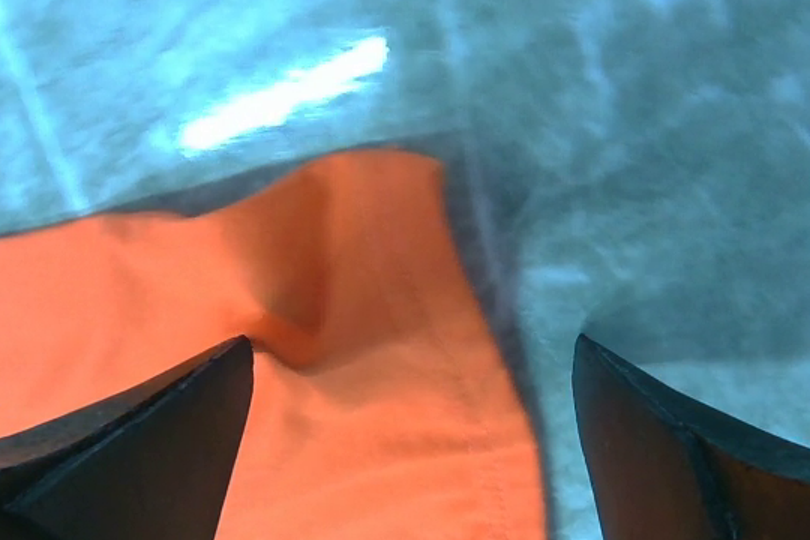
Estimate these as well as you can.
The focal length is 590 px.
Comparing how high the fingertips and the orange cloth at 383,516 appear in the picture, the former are higher.
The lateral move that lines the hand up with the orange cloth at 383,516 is 1 cm to the left.
